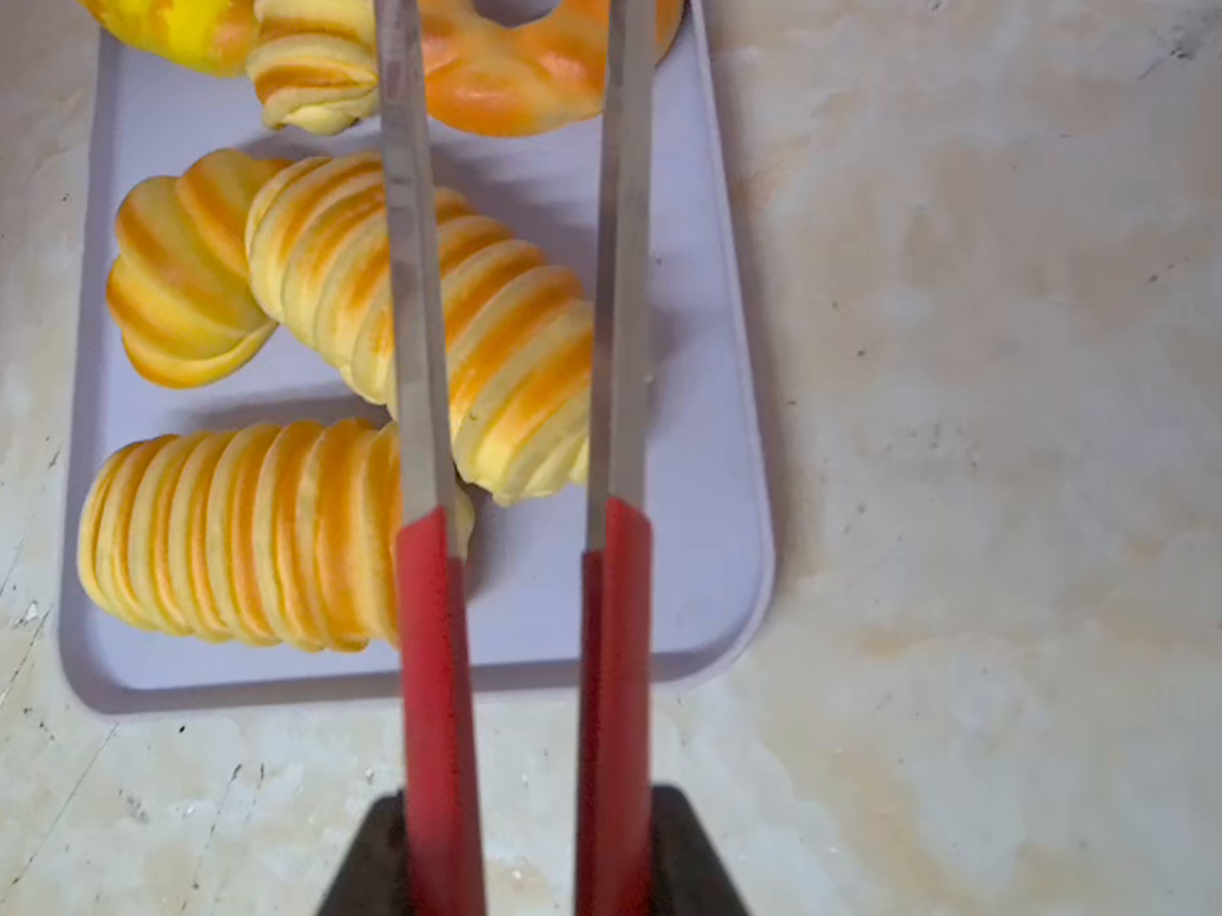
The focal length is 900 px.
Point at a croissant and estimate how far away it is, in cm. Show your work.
Position in the image: (194, 326)
Opposite edges: (183, 387), (200, 158)
Apparent size = sqrt((200 - 183)^2 + (387 - 158)^2) = 230 px
Actual size: about 7.8 cm
Depth = focal length * actual size / apparent size = 900 * 7.8 / 230 = 30.5 cm
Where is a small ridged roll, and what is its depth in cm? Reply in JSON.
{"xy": [238, 526], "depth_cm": 27.5}
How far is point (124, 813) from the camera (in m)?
0.32
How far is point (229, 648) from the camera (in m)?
0.31
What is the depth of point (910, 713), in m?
0.23
